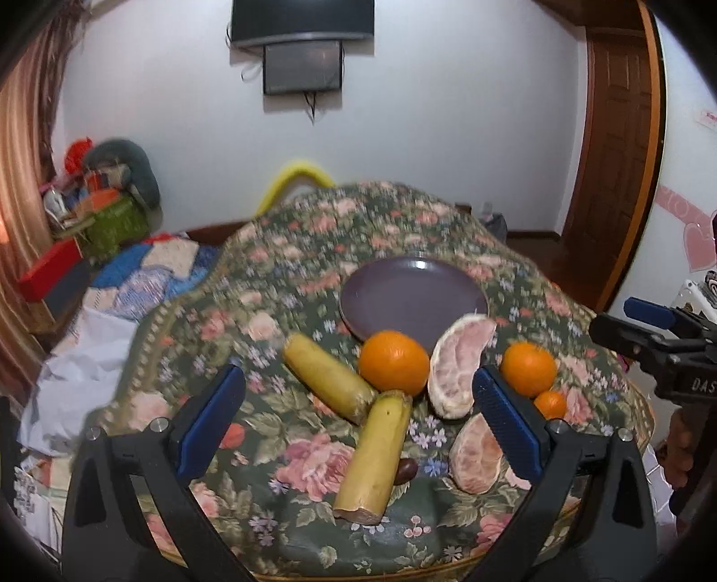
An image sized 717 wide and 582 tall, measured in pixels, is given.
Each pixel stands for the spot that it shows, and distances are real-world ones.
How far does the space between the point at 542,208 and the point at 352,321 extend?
2.27 metres

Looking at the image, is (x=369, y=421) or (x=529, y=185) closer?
(x=369, y=421)

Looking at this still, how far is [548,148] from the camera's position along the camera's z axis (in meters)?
1.52

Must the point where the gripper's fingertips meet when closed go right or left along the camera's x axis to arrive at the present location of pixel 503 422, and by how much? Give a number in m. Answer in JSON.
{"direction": "right", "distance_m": 0.052}

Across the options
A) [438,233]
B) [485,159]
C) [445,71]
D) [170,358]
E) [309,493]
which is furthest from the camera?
[485,159]

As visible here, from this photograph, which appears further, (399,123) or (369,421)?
(399,123)

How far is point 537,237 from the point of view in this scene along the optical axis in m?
1.99

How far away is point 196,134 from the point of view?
44.76 inches

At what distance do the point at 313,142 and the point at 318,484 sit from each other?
59.40 inches

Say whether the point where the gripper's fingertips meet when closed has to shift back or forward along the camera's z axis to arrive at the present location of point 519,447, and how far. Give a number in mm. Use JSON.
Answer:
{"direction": "back", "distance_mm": 63}

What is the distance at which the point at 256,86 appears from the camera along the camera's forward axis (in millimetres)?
1077

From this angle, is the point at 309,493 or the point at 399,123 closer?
the point at 309,493

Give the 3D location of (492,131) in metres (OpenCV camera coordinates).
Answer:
(0.867, -1.021, 1.423)

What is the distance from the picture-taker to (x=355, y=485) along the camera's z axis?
146mm

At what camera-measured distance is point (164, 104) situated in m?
0.97

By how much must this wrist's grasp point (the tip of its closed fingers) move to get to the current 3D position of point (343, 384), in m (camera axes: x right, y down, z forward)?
(-0.013, 0.047, 0.094)

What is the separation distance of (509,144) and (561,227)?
0.96 metres

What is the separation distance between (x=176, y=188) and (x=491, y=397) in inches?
68.63

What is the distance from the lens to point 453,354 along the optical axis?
0.804 feet

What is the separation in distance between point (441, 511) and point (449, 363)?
135 mm

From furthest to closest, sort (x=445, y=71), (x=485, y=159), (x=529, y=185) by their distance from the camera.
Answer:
(x=529, y=185) > (x=485, y=159) > (x=445, y=71)

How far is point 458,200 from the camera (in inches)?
66.62

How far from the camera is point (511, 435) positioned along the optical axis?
0.07 m

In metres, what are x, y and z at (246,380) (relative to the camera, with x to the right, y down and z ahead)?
(-0.108, 0.088, 0.239)

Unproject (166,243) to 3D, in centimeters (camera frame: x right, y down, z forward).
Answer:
(-70.7, -16.6, 82.0)

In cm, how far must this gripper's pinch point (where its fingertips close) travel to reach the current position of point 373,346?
10.3

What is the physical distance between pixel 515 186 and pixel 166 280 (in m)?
2.13
